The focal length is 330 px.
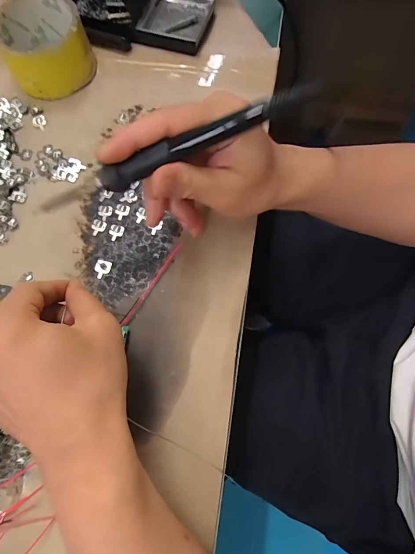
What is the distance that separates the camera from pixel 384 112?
118.0cm

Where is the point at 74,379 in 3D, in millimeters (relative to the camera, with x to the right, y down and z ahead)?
(-72, 56, 176)

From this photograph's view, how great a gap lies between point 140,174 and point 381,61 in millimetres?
1068

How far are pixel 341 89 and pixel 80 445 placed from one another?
1.231 m

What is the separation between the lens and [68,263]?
30.0 centimetres

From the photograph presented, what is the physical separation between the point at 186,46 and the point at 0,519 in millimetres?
464

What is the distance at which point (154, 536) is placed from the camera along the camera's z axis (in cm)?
16.7

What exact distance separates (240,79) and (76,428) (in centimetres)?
36.4

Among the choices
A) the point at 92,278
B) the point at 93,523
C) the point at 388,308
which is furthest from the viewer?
the point at 388,308

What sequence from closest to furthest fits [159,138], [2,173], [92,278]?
[159,138] → [92,278] → [2,173]

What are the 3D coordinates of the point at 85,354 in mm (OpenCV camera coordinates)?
(-69, 44, 183)

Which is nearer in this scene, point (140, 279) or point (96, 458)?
point (96, 458)

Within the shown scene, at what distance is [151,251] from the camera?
1.001 feet

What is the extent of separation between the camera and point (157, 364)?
26.7cm

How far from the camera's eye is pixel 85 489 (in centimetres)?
16.6

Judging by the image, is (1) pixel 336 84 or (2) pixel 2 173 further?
(1) pixel 336 84

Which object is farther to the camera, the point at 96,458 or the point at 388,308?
the point at 388,308

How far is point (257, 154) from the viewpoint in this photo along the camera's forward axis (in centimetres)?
23.3

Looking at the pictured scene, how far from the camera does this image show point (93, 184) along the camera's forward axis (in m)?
0.237

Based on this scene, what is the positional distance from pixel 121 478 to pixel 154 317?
0.132 metres

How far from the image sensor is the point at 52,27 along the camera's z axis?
0.384 m

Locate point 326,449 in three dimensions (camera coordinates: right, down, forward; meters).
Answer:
(0.122, 0.179, 0.330)

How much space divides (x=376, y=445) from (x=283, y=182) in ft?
0.887
